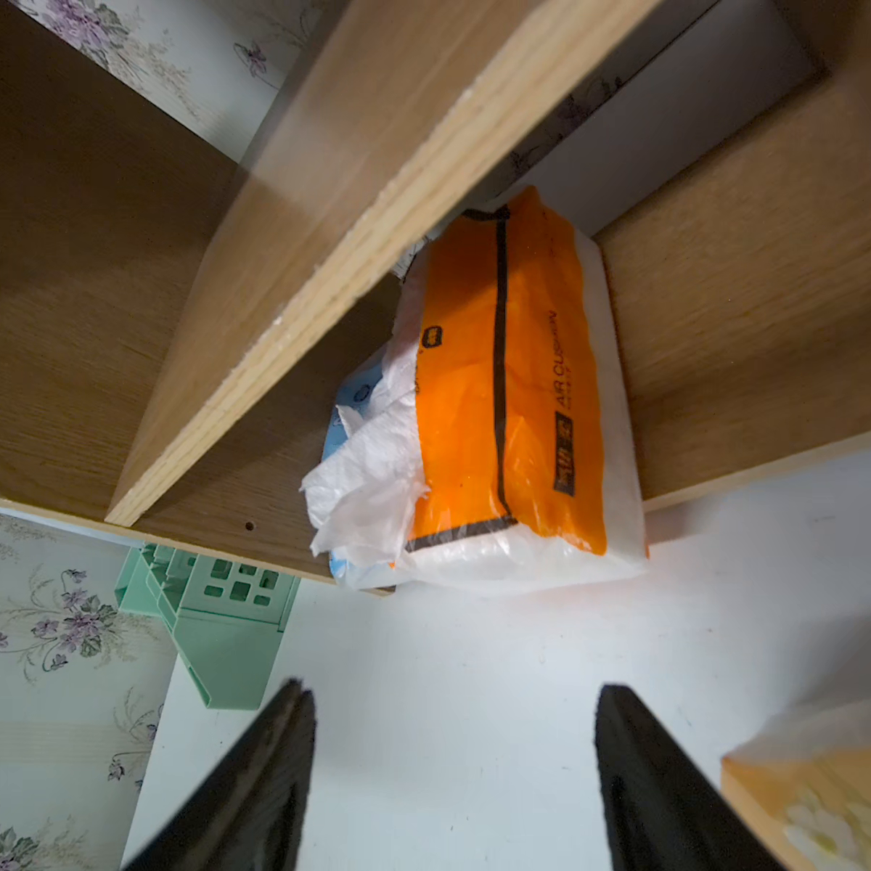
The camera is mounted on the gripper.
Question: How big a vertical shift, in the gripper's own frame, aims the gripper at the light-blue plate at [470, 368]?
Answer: not visible

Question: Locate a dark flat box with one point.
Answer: no dark flat box in view

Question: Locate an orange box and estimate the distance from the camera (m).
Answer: [504, 391], 0.160 m

